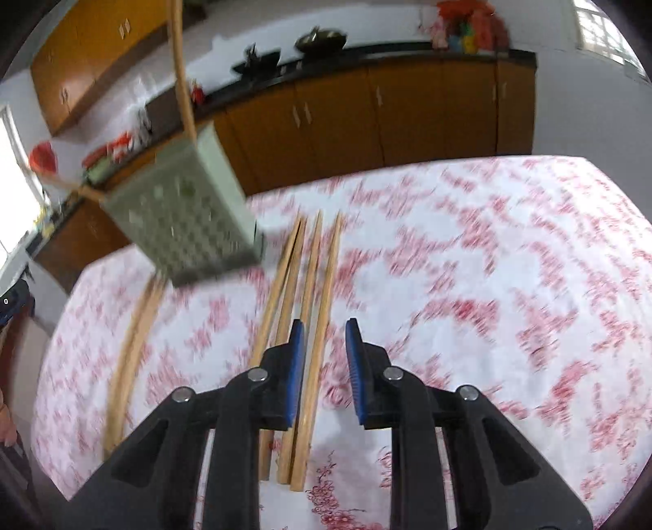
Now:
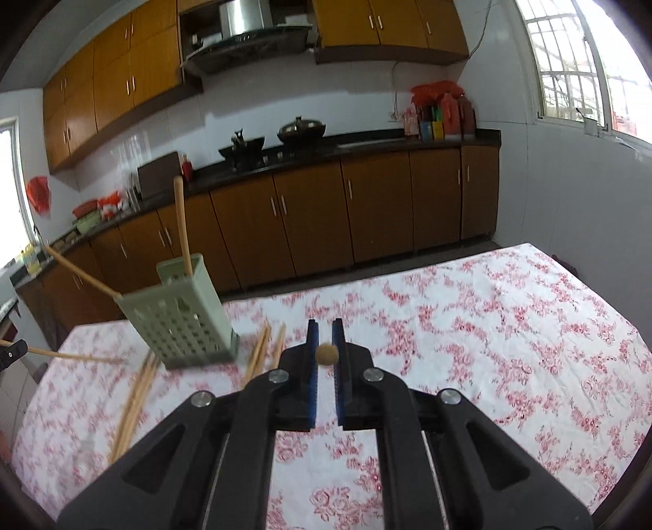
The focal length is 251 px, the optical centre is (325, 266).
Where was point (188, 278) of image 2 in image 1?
[190, 144]
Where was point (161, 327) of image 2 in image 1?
[160, 227]
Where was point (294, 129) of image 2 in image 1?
[311, 39]
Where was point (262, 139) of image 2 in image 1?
[277, 52]
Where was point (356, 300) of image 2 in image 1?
[412, 184]
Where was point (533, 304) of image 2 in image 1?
[603, 216]
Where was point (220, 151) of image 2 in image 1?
[233, 69]
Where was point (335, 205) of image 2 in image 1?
[363, 113]
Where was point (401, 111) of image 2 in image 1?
[428, 25]
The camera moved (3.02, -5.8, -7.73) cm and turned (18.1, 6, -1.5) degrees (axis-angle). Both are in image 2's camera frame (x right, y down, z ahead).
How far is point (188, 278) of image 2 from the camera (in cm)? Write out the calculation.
Match in image 1: (190, 144)
Lens distortion: too large to triangulate
Estimated depth: about 24.4 cm
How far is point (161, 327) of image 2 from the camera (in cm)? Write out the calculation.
Match in image 1: (160, 227)
Lens distortion: too large to triangulate
Estimated depth: about 26.9 cm
